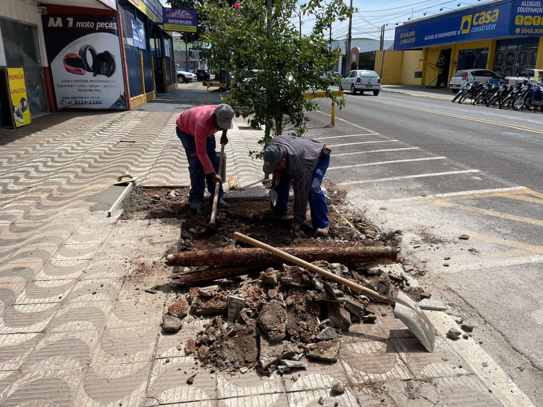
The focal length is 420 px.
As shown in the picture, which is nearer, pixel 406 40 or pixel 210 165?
pixel 210 165

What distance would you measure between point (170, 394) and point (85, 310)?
1.27 meters

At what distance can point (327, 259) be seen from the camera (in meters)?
3.94

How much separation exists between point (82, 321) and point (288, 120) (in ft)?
14.1

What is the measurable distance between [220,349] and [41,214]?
391 cm

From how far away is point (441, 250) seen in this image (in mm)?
4645

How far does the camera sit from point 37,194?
254 inches

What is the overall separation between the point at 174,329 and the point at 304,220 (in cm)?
222

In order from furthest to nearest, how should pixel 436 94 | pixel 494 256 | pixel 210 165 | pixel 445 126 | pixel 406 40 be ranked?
pixel 406 40 > pixel 436 94 > pixel 445 126 > pixel 210 165 > pixel 494 256

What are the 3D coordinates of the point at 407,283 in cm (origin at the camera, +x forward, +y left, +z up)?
(390, -126, -74)

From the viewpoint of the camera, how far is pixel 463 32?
32812 mm

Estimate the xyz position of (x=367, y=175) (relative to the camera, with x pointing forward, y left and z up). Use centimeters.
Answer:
(774, -178, 52)

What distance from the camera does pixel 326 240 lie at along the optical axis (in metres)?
4.80

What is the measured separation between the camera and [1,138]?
10875 millimetres

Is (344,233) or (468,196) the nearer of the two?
(344,233)

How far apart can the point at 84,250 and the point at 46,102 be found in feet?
43.0

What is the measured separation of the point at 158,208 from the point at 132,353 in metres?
3.13

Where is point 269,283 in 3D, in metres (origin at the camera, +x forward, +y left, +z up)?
(3.54, 0.02, -0.67)

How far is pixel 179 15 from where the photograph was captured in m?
24.9

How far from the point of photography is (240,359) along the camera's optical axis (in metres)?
2.87

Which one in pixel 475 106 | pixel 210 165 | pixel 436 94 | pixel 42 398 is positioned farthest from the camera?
pixel 436 94

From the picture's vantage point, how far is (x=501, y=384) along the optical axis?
8.83 feet

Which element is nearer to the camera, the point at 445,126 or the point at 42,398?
the point at 42,398
